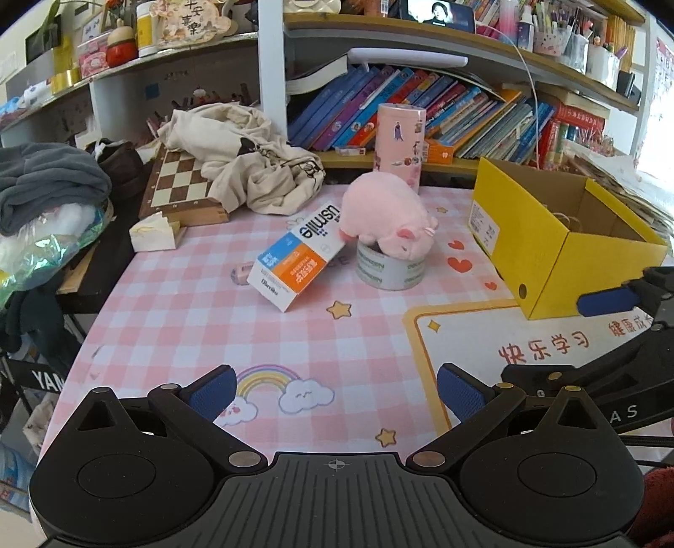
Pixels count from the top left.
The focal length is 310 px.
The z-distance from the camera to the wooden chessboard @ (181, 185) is 0.433 m.
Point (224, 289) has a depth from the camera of 0.345 m.
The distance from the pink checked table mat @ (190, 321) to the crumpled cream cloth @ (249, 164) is 0.262 m.
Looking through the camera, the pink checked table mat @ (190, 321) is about 0.307 m away.
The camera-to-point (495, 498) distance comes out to 0.045 m.
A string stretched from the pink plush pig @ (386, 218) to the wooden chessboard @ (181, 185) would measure 0.338 m.
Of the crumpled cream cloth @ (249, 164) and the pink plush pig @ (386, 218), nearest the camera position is the pink plush pig.
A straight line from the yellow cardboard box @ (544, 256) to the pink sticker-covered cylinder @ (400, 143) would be 0.298 m long.
